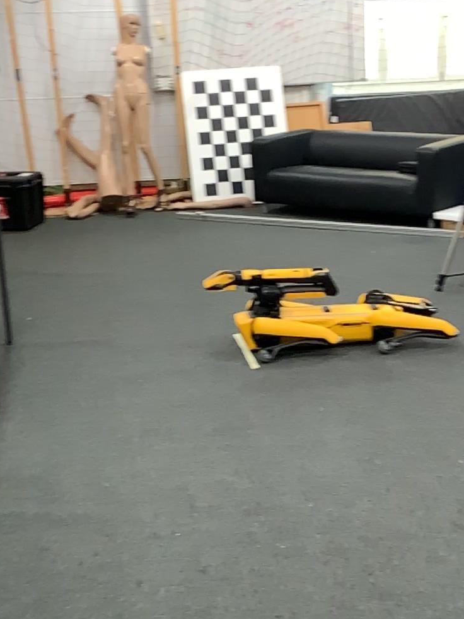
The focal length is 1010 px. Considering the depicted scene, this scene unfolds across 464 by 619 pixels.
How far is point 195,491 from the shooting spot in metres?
3.59

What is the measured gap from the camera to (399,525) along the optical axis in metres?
3.28

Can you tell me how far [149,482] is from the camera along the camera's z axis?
3.68 m

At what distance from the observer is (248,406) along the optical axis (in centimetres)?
433

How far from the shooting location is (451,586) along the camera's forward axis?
9.58 feet

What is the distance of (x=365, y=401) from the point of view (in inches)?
170
